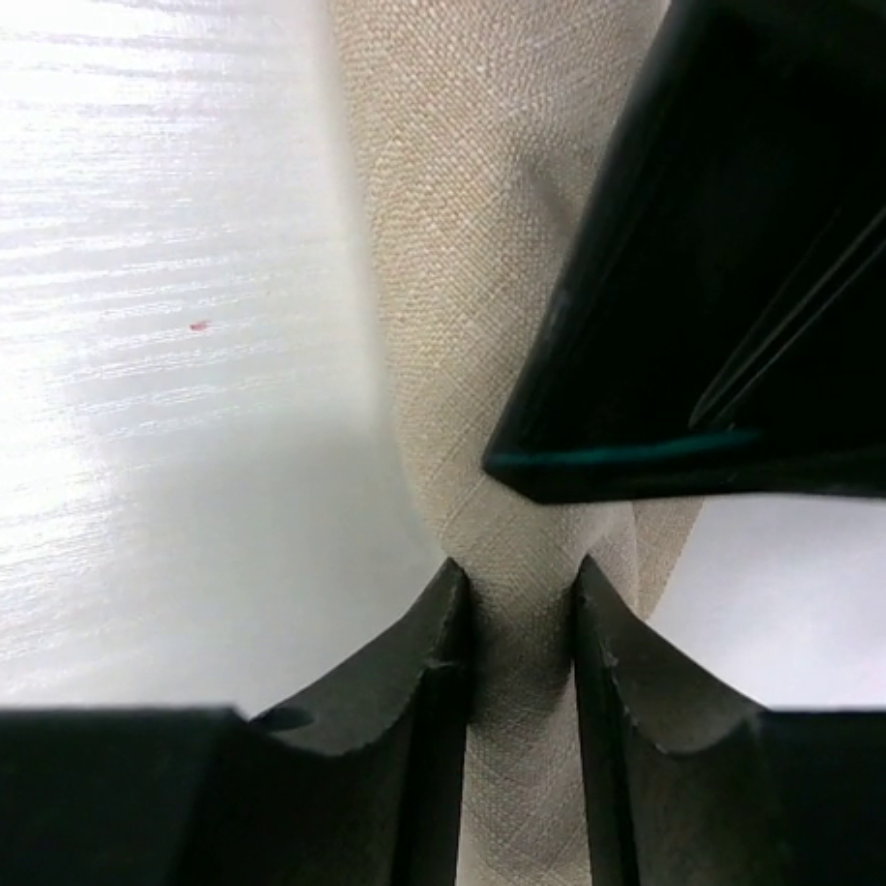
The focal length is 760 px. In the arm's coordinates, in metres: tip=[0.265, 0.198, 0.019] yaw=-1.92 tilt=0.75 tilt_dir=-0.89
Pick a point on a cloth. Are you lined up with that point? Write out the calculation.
Cloth: pixel (482, 101)
Spot straight below the gripper: (490, 549)
Error right in the image ≈ -0.008 m
Error up in the image ≈ 0.083 m
Image right, in the arm's axes = (cos(yaw), sin(yaw)) = (cos(-1.92), sin(-1.92)) = (-0.342, -0.940)
Image up, in the arm's axes = (-sin(yaw), cos(yaw)) = (0.940, -0.342)
Move = error right × image right + error up × image up = -0.008 × (-0.342, -0.940) + 0.083 × (0.940, -0.342) = (0.081, -0.021) m
Goal = tip + move = (0.265, 0.198) + (0.081, -0.021) = (0.346, 0.177) m
Distance to move = √(0.081² + (-0.021)²) = 0.084 m
Lined up (within 0.02 m)? 0.084 ≥ 0.02, so no
